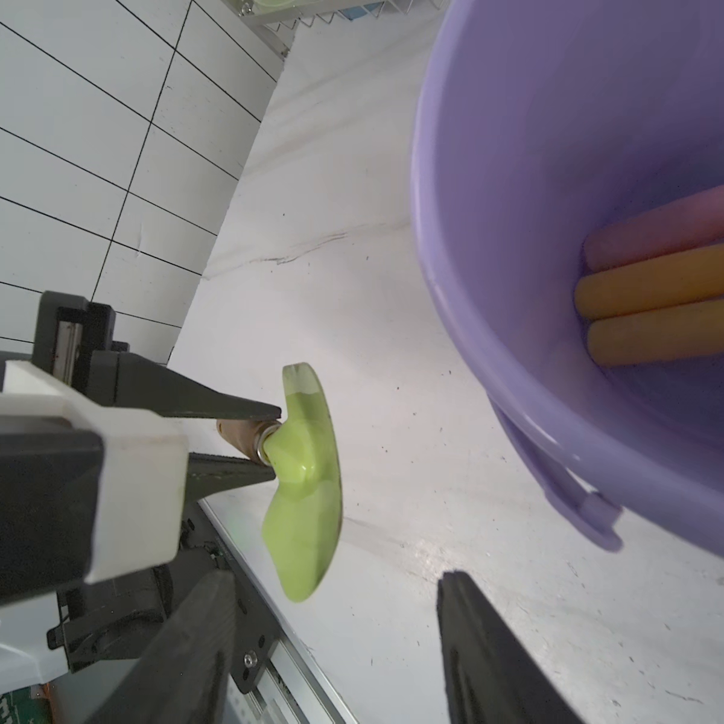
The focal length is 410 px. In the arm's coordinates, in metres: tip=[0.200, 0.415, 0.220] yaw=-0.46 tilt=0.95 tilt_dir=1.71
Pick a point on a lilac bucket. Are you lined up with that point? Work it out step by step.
Lilac bucket: at (587, 111)
Where the gripper would land, going straight down: (543, 526)
Error right in the picture ≈ 0.060 m
Error up in the picture ≈ 0.172 m
Picture right, in the arm's axes = (cos(yaw), sin(yaw)) = (cos(-0.46), sin(-0.46)) = (0.896, -0.444)
Picture up, in the arm's axes = (-sin(yaw), cos(yaw)) = (0.444, 0.896)
Move = error right × picture right + error up × picture up = 0.060 × (0.896, -0.444) + 0.172 × (0.444, 0.896) = (0.130, 0.127) m
Target = tip + move = (0.200, 0.415) + (0.130, 0.127) = (0.330, 0.542) m
Length of the move = √(0.130² + 0.127²) = 0.182 m
Lined up (within 0.02 m)? 0.182 ≥ 0.02, so no
